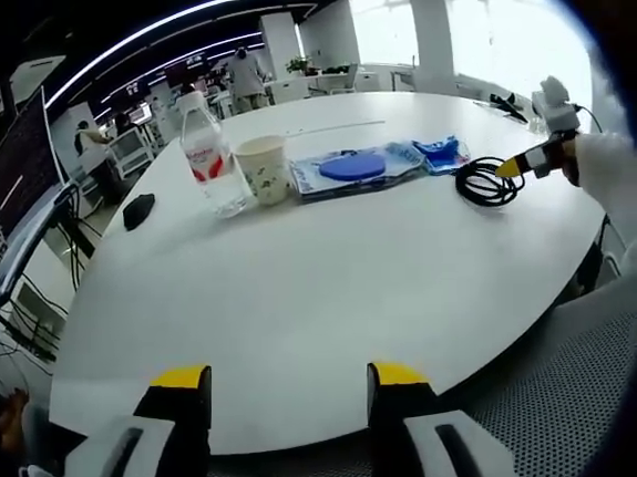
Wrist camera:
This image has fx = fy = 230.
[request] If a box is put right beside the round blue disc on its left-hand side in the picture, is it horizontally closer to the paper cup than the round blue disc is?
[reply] yes
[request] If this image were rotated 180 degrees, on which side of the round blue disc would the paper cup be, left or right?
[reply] right
